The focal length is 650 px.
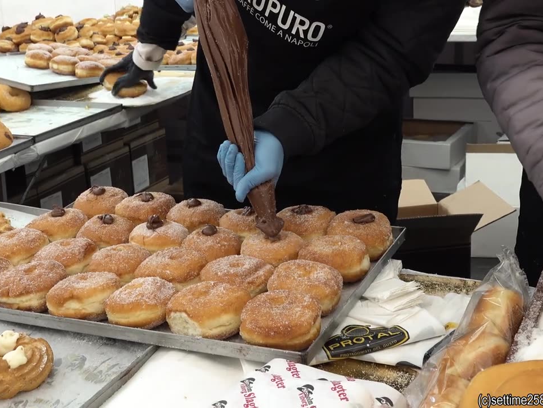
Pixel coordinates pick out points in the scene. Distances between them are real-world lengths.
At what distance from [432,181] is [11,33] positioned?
3615 mm

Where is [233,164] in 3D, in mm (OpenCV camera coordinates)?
(-107, -111, 1830)

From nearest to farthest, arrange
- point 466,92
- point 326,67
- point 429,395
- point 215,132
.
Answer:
point 429,395 < point 326,67 < point 215,132 < point 466,92

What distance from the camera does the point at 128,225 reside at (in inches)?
79.8

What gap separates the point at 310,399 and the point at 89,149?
10.2ft

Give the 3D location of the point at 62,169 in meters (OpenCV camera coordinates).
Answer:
(-1.23, -0.21, 3.77)

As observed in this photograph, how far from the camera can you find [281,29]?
209 cm

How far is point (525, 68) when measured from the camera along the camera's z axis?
1.63 m

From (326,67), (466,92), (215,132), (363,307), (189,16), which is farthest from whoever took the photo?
(466,92)

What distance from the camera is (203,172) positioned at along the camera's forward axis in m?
2.62

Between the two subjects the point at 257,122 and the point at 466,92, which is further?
the point at 466,92

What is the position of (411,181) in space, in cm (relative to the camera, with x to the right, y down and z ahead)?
(79, -13, 371)

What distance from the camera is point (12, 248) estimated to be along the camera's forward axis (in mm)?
1859

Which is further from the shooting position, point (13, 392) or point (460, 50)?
point (460, 50)

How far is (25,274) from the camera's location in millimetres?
1684

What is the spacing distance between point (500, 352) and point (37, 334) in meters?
1.08

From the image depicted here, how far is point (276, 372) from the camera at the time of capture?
121cm

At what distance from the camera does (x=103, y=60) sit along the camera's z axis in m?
4.34

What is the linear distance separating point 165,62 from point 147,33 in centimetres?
185

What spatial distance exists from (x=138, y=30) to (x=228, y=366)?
211cm

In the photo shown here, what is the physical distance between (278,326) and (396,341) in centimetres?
27

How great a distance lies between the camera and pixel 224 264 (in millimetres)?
1716

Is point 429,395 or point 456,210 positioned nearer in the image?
point 429,395
